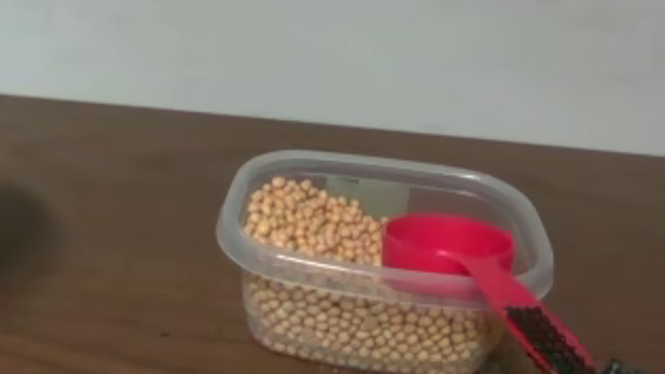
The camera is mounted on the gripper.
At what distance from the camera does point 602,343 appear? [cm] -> 39.7 cm
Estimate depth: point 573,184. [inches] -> 22.5 in
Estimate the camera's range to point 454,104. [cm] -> 61.5 cm
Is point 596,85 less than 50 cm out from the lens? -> no
